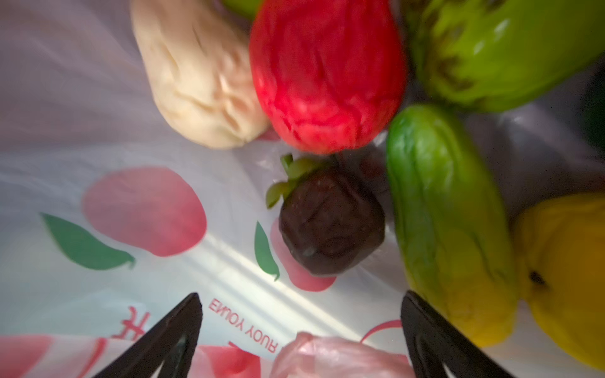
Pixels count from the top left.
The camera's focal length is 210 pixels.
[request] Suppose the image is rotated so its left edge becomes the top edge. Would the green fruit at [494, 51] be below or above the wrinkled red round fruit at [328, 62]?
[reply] Below
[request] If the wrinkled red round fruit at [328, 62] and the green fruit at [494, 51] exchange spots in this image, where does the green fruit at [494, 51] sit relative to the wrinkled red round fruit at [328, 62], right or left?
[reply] Left
